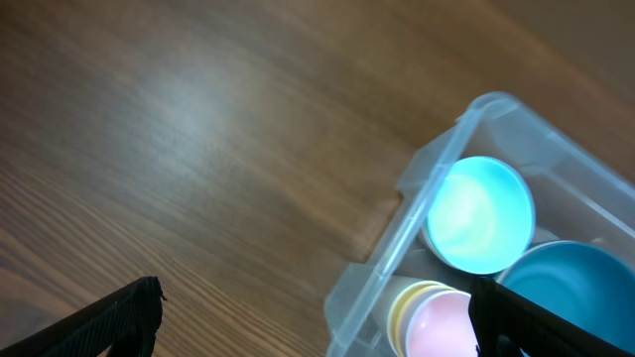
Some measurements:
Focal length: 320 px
quick check: the light blue bowl at (481, 216) left or right of the tool tip
A. left
B. right
B.

Would a 19 centimetres advance of the TCP along its approach vector fall short of the light blue bowl at (481, 216)?
A. No
B. Yes
B.

How far across, left or right, is the container at (582, 196) from the jaws?
A. right: 26.3 centimetres
B. left: 26.3 centimetres
A.

After a 16 centimetres push forward along its pointing axis, is the end effector still shy of the container at (582, 196)?
A. No
B. Yes
B.

